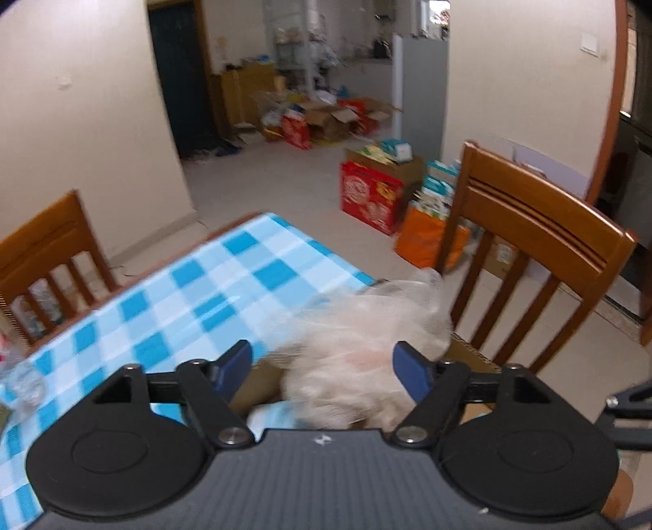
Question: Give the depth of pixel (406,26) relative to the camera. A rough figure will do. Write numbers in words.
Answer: Three hundred nine centimetres.

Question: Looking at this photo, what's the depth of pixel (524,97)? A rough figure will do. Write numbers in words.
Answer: One hundred centimetres.

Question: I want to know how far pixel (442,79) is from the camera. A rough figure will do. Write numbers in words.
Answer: One hundred forty-five centimetres.

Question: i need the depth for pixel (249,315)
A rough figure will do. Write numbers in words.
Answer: Forty centimetres.

